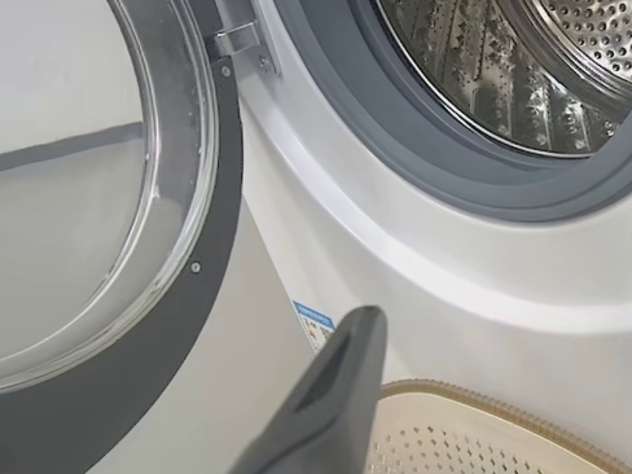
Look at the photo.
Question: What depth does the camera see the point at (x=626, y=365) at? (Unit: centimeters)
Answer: I'd estimate 38.4 cm.

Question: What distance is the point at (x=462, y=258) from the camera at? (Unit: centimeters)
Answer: It's roughly 49.2 cm from the lens.

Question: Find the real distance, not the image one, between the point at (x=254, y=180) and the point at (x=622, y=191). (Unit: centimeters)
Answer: Around 37.6 cm.

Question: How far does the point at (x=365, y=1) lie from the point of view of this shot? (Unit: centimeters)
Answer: Approximately 53.8 cm.

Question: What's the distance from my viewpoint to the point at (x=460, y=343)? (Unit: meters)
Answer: 0.522 m.

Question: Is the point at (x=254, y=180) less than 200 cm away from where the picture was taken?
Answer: Yep.

